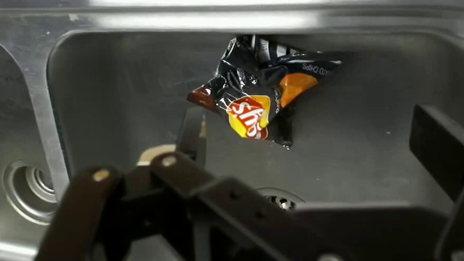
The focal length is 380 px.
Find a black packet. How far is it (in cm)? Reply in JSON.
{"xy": [259, 87], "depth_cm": 38.4}
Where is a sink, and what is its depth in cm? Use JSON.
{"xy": [369, 21], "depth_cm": 25.2}
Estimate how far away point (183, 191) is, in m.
0.099
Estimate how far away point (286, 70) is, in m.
0.347
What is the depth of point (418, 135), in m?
0.155
